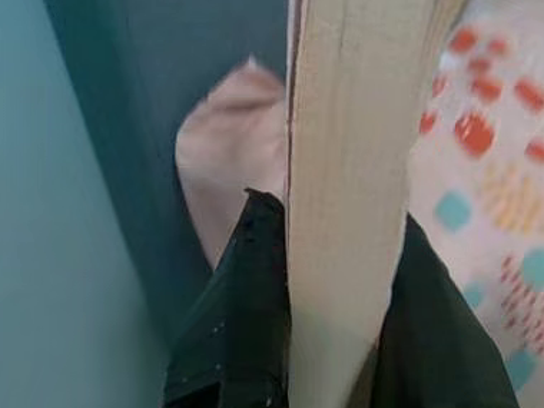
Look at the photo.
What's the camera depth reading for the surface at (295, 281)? 2.9in
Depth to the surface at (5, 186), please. 17.0in
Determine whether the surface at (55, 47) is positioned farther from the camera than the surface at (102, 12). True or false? true
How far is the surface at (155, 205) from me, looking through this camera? 17.8in
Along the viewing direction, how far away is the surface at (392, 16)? 2.5in
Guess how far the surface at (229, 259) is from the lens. 3.0in
